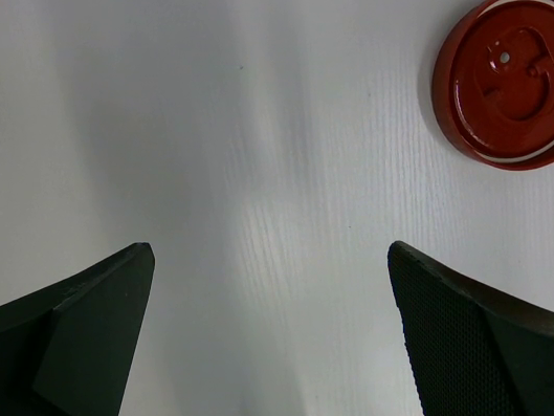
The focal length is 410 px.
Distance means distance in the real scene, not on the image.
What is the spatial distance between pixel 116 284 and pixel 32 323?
0.038 meters

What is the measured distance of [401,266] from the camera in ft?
0.444

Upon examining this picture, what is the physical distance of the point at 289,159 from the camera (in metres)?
0.273

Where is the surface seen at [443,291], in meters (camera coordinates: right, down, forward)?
(0.041, 0.021, 0.102)

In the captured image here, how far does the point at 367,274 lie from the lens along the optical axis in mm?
301

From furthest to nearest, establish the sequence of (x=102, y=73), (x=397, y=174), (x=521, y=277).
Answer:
(x=521, y=277) → (x=397, y=174) → (x=102, y=73)

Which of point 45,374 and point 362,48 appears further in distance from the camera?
point 362,48

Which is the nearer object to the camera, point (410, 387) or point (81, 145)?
point (81, 145)

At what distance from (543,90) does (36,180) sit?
0.344 metres

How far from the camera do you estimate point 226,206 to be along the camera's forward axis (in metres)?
0.275

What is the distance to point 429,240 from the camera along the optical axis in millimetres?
301

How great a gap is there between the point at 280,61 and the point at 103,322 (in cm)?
20.0

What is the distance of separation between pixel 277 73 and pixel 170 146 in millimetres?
82

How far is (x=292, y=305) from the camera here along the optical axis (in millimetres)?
299

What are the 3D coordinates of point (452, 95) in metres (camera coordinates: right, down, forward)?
(0.115, -0.073, 0.268)

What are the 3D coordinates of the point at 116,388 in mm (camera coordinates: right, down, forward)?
(-46, 52, 117)

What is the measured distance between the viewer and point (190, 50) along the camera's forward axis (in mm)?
248

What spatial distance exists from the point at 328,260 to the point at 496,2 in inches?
7.90

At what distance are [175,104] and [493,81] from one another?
21.2 centimetres

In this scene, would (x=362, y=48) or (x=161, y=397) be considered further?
(x=161, y=397)

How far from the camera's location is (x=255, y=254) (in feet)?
0.938

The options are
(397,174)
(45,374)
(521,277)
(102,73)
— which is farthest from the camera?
(521,277)

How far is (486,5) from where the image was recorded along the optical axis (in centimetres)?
25.3
